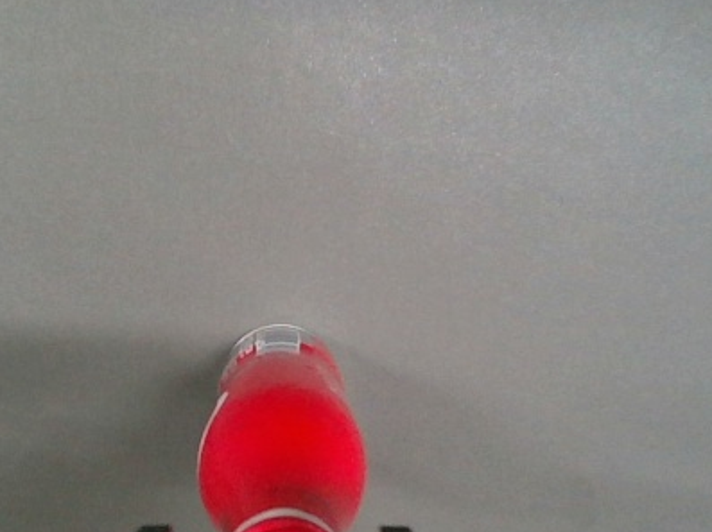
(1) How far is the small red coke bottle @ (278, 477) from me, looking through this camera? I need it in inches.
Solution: Roughly 6.4 in.
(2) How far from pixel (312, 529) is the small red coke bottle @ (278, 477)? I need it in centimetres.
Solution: They're about 2.9 cm apart.
